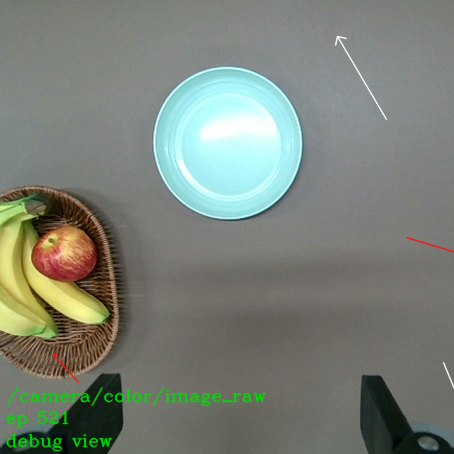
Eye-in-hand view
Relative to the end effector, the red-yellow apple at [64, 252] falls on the left.
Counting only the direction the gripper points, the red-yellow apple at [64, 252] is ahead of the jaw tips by 35.9 centimeters.
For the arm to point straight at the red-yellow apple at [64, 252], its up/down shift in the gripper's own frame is 0.3 centimeters up.
